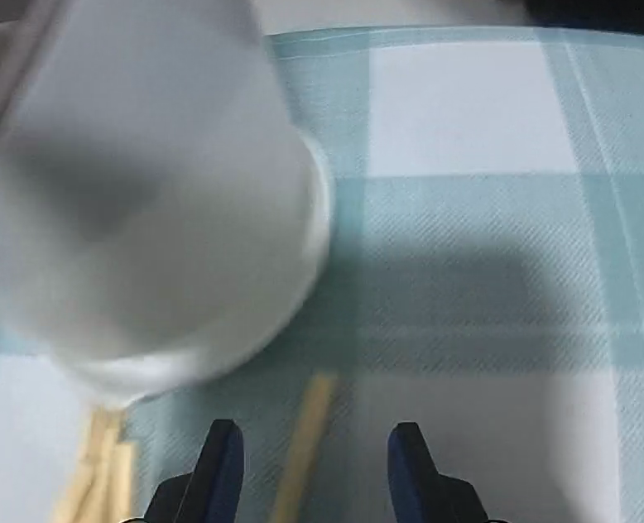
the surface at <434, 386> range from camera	0.135 metres
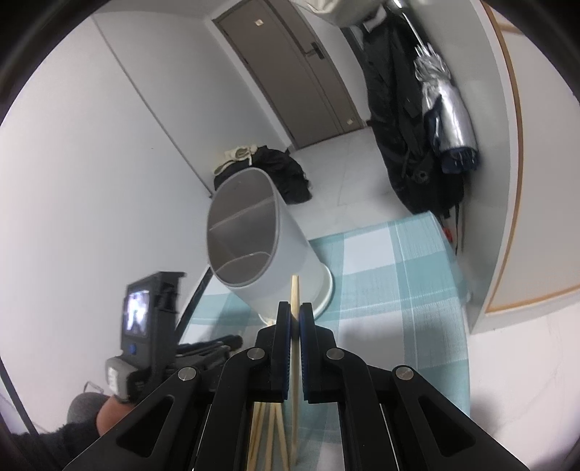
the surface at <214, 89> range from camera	1.484 metres
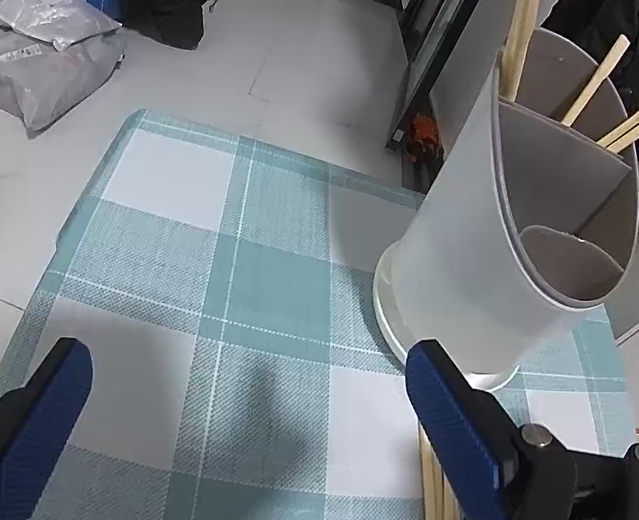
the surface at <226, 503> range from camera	0.168 metres
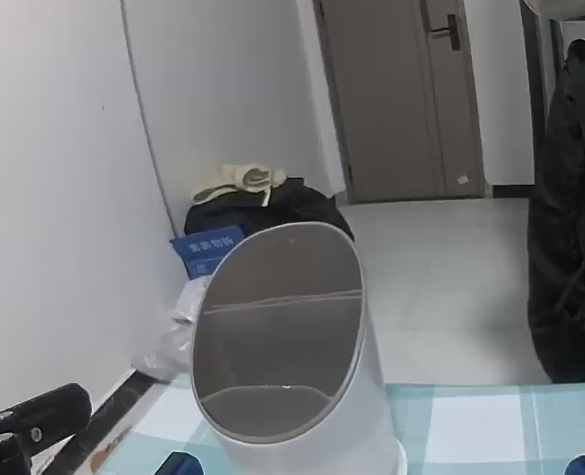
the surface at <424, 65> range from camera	2.233 metres
